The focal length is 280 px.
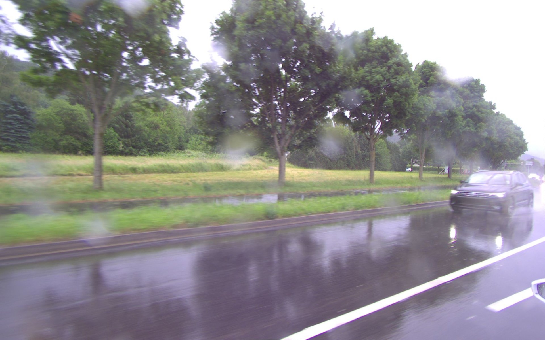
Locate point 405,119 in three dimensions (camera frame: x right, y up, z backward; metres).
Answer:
(10.81, 4.19, -23.09)

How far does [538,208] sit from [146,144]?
61.3 m

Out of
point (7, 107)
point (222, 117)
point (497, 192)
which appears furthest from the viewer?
point (7, 107)

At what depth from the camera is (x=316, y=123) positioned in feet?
57.6

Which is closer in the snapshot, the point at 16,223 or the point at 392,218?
the point at 16,223

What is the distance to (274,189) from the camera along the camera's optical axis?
45.6 feet

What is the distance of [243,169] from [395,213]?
2077 centimetres

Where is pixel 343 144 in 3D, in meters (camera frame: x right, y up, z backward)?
(17.76, 6.80, -71.99)

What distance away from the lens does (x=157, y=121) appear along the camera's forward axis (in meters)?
59.5

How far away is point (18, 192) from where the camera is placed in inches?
387

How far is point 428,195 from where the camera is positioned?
44.5ft

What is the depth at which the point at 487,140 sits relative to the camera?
123 feet

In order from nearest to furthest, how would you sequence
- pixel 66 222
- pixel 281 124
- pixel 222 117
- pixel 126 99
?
pixel 66 222 < pixel 126 99 < pixel 281 124 < pixel 222 117

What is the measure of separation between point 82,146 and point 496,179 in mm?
59117

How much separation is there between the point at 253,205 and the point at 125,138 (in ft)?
185

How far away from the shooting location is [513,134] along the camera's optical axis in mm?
50543

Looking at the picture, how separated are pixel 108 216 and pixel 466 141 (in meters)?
41.8

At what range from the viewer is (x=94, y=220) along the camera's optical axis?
224 inches

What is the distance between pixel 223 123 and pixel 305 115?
248 inches

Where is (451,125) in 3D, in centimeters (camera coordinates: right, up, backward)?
(1751, 446, -2773)

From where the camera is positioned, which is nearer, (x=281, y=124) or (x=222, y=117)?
(x=281, y=124)

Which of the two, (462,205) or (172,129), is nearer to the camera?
(462,205)

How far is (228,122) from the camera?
15319 mm
